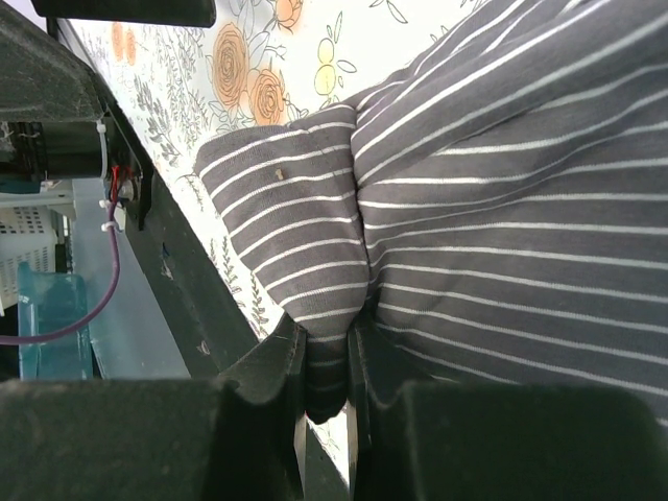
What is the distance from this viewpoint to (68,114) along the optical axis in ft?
0.32

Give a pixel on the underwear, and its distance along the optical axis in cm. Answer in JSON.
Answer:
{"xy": [438, 219], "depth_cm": 10.7}

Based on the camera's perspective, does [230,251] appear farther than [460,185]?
Yes

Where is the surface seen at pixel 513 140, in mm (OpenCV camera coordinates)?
(38, -24, 86)

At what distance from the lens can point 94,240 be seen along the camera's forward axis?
57.7 cm

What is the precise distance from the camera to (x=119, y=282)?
48.9 centimetres

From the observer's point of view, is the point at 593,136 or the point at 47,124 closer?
the point at 593,136

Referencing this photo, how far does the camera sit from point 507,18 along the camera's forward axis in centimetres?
9.1

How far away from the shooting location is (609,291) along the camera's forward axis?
8.9 centimetres

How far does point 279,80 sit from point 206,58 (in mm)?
77

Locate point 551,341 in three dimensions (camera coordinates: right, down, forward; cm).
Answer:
(5.3, 2.1, 9.9)

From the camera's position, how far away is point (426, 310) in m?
0.12

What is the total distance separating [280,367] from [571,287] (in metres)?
0.07

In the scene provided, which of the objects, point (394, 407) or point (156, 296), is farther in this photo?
point (156, 296)

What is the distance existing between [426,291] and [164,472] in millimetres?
94

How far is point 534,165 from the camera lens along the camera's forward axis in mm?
85

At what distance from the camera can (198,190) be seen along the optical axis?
260 mm
